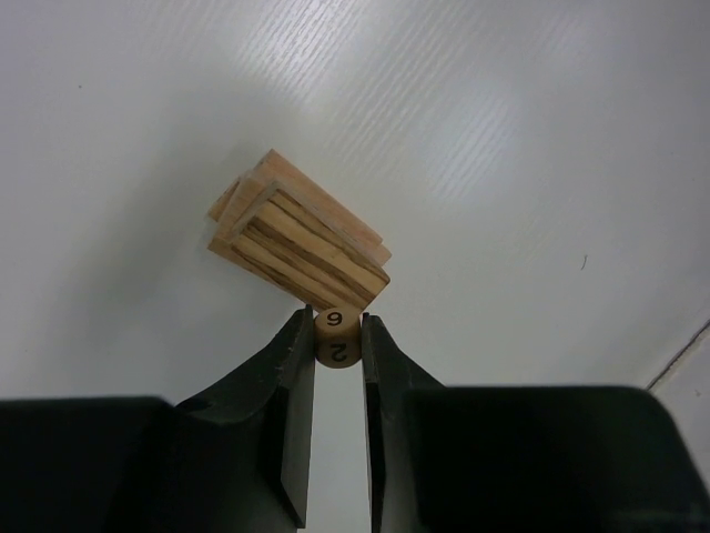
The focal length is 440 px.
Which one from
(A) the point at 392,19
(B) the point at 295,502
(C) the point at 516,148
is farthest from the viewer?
(C) the point at 516,148

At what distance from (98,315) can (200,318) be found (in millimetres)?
56

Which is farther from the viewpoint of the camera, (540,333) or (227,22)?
(540,333)

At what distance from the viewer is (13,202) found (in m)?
0.22

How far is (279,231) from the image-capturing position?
162 mm

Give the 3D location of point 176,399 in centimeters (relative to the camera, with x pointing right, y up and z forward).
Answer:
(-11.6, -8.4, 27.5)

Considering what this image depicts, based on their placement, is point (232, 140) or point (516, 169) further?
point (516, 169)

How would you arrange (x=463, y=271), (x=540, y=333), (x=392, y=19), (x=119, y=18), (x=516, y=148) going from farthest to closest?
(x=540, y=333) > (x=463, y=271) > (x=516, y=148) > (x=392, y=19) > (x=119, y=18)

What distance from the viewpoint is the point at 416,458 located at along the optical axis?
3.3 centimetres

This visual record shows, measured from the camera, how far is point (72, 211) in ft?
0.73

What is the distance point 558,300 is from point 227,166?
24.1cm

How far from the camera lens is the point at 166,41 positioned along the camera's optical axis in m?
0.21

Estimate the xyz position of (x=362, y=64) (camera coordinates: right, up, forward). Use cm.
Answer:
(0.2, 10.7, 23.0)

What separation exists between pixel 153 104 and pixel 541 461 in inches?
9.35

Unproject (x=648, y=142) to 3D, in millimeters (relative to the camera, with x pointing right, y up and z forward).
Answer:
(190, 82, 283)

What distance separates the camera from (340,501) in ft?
1.10

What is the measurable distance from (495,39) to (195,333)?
0.24m

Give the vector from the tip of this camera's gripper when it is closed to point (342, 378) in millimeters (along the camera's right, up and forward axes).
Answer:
(-5, -57, 146)

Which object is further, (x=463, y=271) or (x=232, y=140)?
(x=463, y=271)

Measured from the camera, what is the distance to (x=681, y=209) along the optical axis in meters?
0.31

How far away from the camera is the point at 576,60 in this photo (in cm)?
25.3

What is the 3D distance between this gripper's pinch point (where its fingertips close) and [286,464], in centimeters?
7.5

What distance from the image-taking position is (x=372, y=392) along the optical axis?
0.266 feet

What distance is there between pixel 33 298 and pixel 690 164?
419mm

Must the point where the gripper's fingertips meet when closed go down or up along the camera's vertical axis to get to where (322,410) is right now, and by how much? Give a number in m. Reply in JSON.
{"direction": "down", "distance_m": 0.081}

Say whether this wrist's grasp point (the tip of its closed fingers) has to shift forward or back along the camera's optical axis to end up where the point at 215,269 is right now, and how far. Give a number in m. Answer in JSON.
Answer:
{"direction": "forward", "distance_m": 0.102}

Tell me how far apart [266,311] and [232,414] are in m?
0.21
